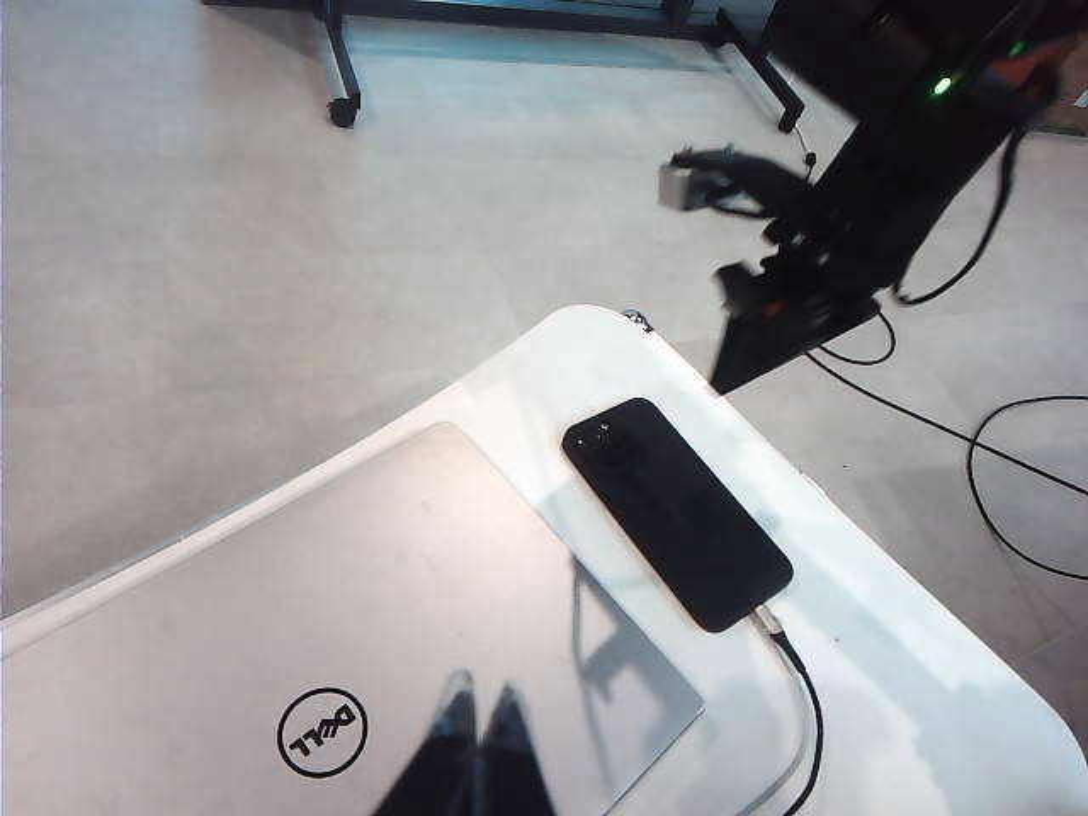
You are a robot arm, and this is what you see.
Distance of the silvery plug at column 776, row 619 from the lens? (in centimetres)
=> 47.2 cm
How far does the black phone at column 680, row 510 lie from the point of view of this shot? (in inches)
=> 19.5 in
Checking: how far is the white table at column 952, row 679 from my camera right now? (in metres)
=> 0.481 m
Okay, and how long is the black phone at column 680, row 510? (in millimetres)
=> 161 mm
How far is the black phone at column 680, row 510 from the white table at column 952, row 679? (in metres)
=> 0.195 m
